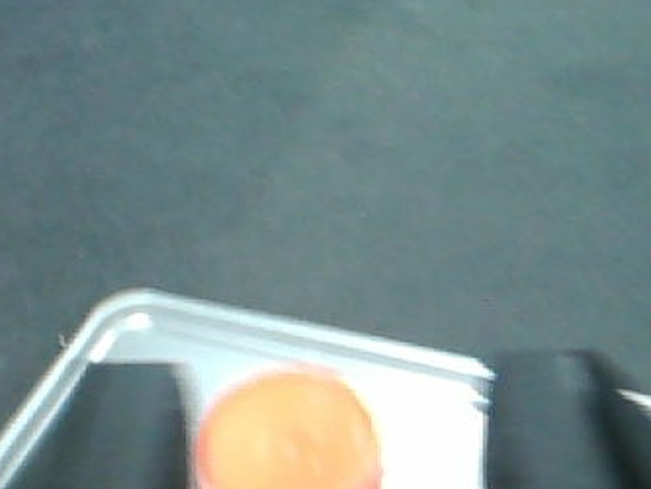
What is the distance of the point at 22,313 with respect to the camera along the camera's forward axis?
378mm

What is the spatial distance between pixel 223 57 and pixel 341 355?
0.221 m

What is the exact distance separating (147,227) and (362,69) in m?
0.150

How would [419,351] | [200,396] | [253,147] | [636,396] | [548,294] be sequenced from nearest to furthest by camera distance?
1. [636,396]
2. [200,396]
3. [419,351]
4. [548,294]
5. [253,147]

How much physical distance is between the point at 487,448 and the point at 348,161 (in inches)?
13.65

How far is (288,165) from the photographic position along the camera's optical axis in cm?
43.7

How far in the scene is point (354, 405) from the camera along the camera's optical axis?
23.5 cm

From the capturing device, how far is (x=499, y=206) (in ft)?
1.337

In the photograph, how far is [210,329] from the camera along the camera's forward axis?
362mm

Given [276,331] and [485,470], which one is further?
[276,331]

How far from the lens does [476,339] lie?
1.167ft

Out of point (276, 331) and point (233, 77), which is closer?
point (276, 331)

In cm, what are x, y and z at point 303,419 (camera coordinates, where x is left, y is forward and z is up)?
(0.5, 23.4, -4.1)

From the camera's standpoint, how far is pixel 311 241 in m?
0.399

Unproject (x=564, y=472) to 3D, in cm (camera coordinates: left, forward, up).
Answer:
(-2.1, 8.7, -2.0)

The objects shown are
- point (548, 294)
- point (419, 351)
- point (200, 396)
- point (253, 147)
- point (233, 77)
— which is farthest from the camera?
point (233, 77)

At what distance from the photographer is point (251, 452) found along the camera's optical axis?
0.229 meters

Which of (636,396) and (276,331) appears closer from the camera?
(636,396)

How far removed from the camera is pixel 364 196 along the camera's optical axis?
418 millimetres

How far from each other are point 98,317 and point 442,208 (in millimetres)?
148

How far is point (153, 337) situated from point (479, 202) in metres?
0.147

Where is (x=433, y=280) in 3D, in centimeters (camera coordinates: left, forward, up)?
(-4.2, 37.9, -1.4)

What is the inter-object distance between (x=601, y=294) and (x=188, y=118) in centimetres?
21.4
